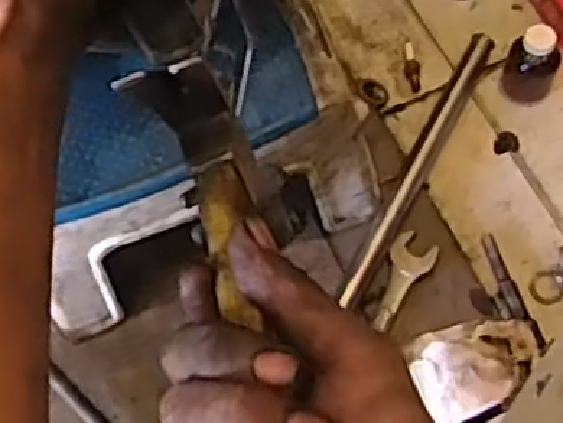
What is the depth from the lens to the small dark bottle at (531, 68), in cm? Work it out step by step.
Edge pixels: (548, 25), (515, 102)
Real span across the line of sight ≈ 8.5 cm
Span in pixels = sqrt((548 - 515)^2 + (102 - 25)^2) = 84 px
Focal length ≈ 920 px
Distance = focal length * real span / span in pixels = 920 * 8.5 / 84 = 93.1 cm
